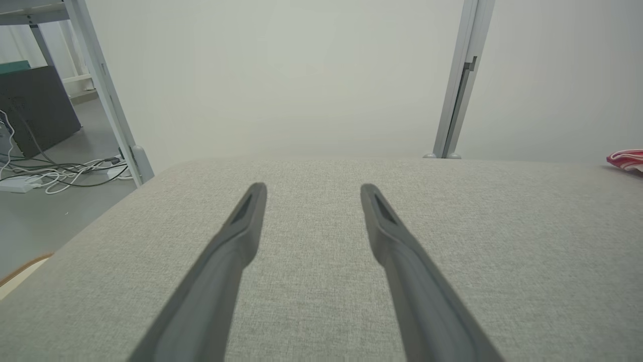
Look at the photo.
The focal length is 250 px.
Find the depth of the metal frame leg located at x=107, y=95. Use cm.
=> 80.5
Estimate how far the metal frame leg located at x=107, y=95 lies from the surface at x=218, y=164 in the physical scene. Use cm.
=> 69.0
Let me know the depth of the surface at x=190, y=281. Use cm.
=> 6.2
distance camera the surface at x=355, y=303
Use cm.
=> 19.4
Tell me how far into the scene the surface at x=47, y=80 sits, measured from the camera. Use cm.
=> 146.3
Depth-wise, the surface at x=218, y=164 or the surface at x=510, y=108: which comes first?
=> surface at x=218, y=164
